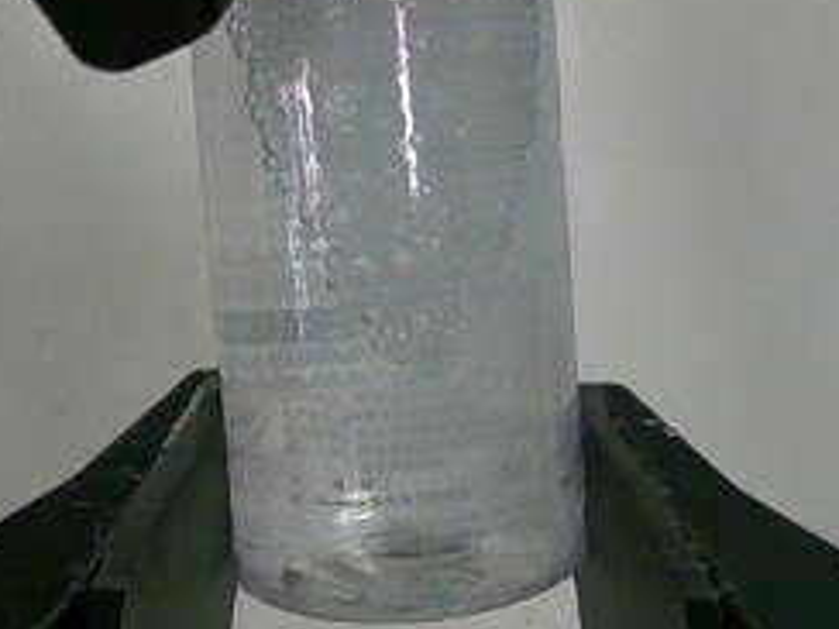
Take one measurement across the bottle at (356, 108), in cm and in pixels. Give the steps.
Actual span ~ 3.2 cm
Opposite edges: (196, 120), (556, 95)
Apparent span = sqrt((556 - 196)**2 + (120 - 95)**2) = 361 px
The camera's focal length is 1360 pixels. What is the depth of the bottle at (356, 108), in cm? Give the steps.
Depth = focal length * actual span / apparent span = 1360 * 3.2 / 361 = 12.1 cm
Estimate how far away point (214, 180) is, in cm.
12.2
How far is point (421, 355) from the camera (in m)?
0.117
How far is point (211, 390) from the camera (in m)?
0.137
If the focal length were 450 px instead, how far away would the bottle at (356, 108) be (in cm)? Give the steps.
Depth = focal length * actual span / apparent span = 450 * 3.2 / 361 = 4.0 cm
